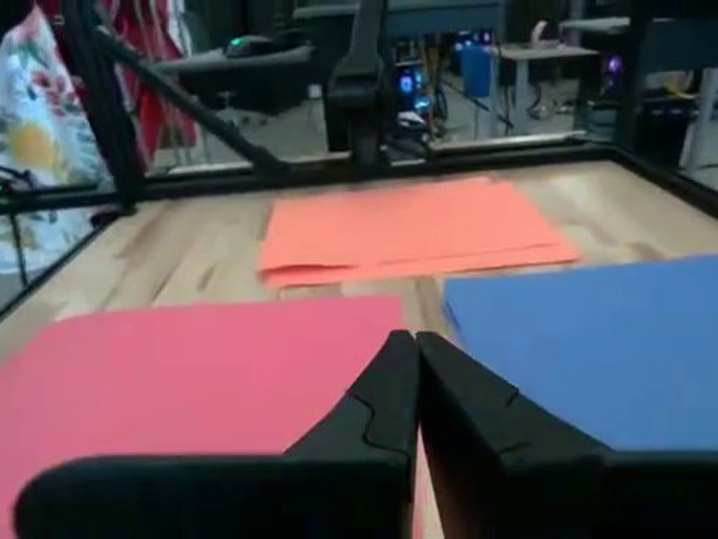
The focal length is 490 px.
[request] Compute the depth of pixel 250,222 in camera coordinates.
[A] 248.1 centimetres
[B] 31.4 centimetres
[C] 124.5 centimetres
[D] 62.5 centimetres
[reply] D
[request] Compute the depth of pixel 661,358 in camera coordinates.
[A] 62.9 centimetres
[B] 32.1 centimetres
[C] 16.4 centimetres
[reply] B
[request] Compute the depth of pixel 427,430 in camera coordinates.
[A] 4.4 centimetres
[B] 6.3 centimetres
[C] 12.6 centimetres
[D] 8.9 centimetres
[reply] D
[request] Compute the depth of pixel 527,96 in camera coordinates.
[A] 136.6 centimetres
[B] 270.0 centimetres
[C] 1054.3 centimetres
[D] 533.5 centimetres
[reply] B
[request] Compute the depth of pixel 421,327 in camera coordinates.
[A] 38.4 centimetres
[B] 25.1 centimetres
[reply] A
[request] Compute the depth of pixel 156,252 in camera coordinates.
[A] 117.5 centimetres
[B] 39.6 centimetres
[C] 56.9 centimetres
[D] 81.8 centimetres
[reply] C
